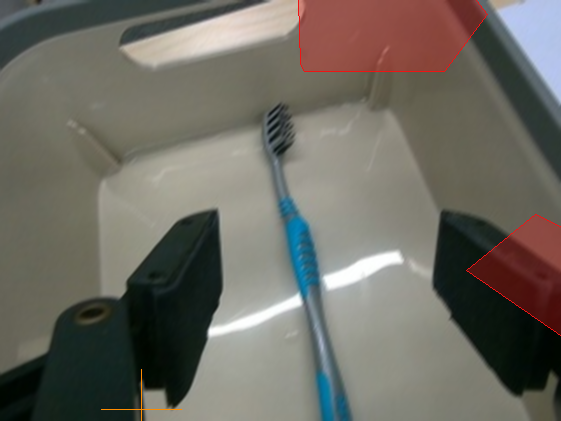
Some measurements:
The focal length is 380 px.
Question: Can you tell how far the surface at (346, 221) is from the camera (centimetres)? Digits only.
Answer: 19.1

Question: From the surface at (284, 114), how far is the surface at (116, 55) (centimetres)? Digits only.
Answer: 8.3

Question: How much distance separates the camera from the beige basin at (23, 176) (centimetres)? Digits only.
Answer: 15.8

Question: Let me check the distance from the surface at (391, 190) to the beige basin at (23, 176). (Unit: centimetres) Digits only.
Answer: 16.6

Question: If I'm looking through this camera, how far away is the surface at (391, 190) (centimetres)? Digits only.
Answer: 19.6

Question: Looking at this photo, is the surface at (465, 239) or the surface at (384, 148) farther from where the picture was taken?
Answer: surface at (384, 148)

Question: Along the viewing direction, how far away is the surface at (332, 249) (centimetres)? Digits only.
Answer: 18.5

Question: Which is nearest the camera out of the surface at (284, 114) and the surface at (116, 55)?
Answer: surface at (116, 55)

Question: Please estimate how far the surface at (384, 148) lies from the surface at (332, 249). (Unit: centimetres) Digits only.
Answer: 6.5

